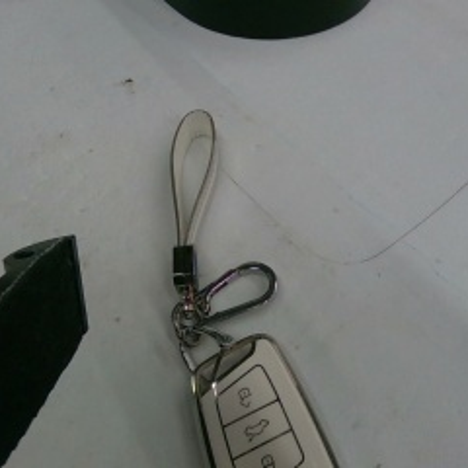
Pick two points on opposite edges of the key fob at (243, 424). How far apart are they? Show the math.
True span ≈ 3.7 cm
Opposite edges: (203, 444), (303, 395)
Span in the image = √((303 - 203)² + (444 - 395)²) = 111 px
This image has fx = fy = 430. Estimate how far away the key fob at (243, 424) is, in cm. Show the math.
Depth = focal length · true span / span in the image = 430 · 3.7 / 111 = 14.3 cm
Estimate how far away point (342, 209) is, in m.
0.197
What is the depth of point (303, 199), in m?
0.201
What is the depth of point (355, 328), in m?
0.171
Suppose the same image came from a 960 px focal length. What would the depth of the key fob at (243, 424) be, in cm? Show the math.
Depth = focal length · true span / span in the image = 960 · 3.7 / 111 = 32.0 cm
